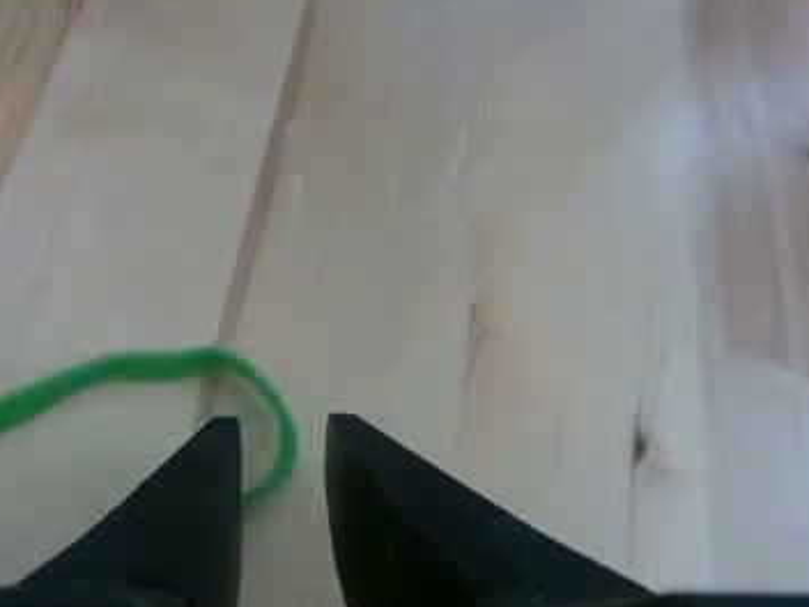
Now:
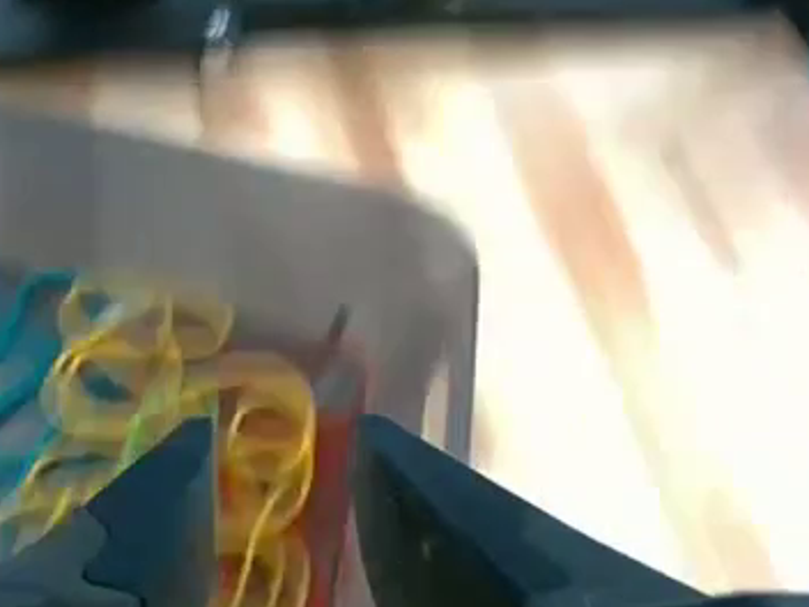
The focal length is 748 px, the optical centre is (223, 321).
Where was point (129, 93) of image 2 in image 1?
out of view
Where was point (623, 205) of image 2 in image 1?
out of view
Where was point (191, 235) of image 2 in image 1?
out of view
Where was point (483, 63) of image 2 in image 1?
out of view
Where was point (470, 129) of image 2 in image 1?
out of view
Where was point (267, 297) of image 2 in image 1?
out of view
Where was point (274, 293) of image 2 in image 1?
out of view
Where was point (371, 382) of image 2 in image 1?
out of view
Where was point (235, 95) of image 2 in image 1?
out of view
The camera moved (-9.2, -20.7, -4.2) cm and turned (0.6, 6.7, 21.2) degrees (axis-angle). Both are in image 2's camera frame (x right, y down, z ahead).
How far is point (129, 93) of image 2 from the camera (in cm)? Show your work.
Same point in image 1: out of view, so can't triangulate
Estimated depth: about 31.8 cm
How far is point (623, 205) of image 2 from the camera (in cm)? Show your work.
Same point in image 1: out of view, so can't triangulate
Estimated depth: about 31.9 cm
